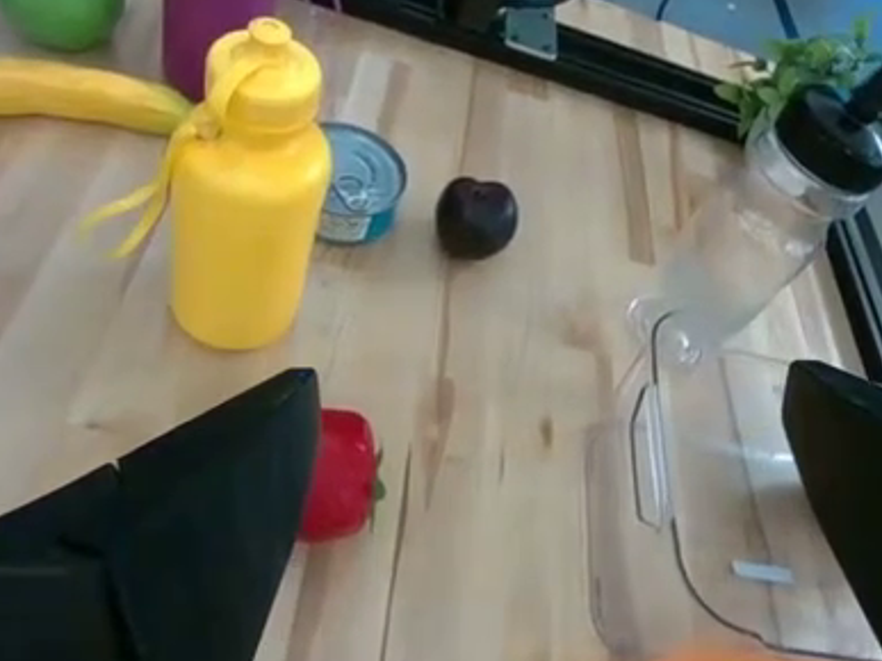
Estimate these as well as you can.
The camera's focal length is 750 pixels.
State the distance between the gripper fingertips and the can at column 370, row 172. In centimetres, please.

42 cm

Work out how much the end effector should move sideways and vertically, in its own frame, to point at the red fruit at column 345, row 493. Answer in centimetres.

left 8 cm, down 15 cm

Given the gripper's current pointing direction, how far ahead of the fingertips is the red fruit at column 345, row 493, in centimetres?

19 cm

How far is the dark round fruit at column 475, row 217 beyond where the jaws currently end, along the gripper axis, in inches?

15 in

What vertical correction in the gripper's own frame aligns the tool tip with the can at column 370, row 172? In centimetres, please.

down 5 cm

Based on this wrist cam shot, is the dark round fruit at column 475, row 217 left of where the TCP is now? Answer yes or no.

yes

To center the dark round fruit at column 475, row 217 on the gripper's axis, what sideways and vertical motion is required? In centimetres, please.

left 3 cm, down 8 cm

